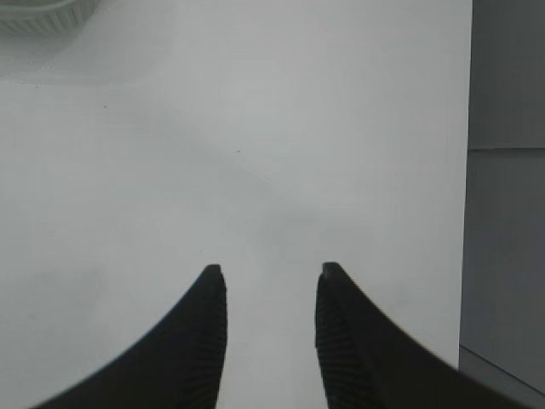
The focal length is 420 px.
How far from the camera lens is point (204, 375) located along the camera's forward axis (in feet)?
0.283

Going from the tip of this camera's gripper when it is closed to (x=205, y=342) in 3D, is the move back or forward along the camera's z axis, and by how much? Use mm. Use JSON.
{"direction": "back", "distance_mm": 34}

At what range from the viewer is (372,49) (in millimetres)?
364

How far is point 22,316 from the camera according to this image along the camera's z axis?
291mm

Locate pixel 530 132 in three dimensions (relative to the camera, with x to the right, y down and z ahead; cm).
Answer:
(33.5, -7.4, 55.1)

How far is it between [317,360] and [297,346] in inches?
0.97

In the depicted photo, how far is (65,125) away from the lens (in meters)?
0.291

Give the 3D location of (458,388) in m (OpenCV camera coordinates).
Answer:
(0.028, 0.030, 0.063)

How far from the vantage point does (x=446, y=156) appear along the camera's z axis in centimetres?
39.9

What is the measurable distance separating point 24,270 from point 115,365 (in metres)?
0.263

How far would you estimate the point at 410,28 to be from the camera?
0.374 meters

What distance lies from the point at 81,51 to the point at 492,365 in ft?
2.324

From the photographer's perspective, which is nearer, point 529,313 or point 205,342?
point 205,342

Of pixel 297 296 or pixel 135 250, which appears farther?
pixel 297 296

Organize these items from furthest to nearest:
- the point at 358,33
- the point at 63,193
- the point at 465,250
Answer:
the point at 465,250 → the point at 358,33 → the point at 63,193

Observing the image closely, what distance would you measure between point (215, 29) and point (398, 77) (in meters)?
0.166

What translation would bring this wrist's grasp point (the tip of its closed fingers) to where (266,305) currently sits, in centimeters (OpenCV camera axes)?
(-0.5, 7.2, 23.0)

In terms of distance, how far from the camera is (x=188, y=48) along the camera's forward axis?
31.4 centimetres

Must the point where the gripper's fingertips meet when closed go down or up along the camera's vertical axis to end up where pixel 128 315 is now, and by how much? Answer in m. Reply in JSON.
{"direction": "down", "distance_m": 0.069}

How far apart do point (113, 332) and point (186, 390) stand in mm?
275

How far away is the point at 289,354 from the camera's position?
36.2cm

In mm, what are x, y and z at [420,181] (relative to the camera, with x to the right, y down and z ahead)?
(136, -7, 392)

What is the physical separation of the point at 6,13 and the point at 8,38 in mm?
91

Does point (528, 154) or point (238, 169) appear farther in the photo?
point (528, 154)

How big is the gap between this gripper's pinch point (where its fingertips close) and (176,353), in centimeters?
4.9

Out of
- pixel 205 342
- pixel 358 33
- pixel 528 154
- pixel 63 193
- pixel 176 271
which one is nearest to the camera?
pixel 205 342

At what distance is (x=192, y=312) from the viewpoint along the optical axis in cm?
8.9
